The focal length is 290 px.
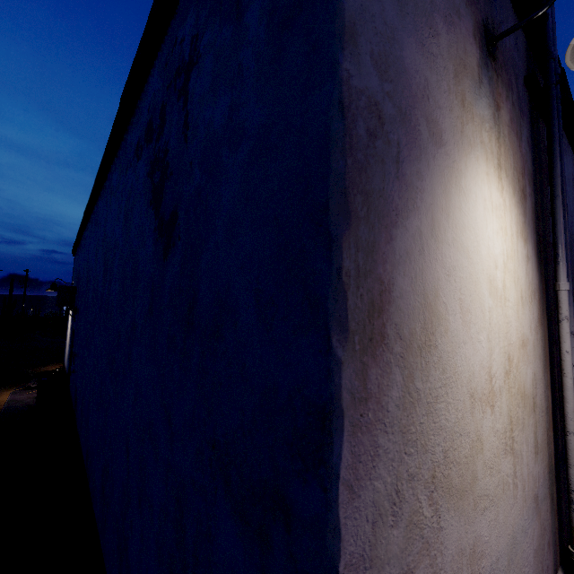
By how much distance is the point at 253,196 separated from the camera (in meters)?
0.94

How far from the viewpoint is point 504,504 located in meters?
1.24

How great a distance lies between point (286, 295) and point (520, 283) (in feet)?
5.11

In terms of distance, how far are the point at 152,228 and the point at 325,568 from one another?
1926 millimetres

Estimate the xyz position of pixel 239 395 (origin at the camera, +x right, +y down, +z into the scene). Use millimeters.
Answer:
(-148, 339, 901)

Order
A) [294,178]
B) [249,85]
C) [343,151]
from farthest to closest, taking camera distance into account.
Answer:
[249,85]
[294,178]
[343,151]

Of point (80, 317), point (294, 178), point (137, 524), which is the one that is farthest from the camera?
point (80, 317)

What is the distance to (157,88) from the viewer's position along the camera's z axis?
218 cm

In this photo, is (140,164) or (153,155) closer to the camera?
(153,155)

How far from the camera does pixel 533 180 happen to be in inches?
77.0

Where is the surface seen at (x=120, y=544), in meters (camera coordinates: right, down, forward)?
(-1.11, 1.72, 1.91)

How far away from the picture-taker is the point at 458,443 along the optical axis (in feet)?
3.22

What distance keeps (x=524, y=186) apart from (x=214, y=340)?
80.9 inches

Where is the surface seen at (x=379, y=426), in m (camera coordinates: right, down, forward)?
(0.23, 0.34, 0.70)

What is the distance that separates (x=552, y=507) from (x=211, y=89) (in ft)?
10.0

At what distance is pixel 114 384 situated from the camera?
255 centimetres

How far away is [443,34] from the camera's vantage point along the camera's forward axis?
109 cm

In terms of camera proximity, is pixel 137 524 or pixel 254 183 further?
pixel 137 524

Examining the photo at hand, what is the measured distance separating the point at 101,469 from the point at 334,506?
3.05 m

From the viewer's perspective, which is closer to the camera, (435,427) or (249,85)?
(435,427)

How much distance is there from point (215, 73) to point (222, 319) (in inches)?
43.3

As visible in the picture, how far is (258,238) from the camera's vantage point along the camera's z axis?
891mm

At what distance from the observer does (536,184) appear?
202 cm
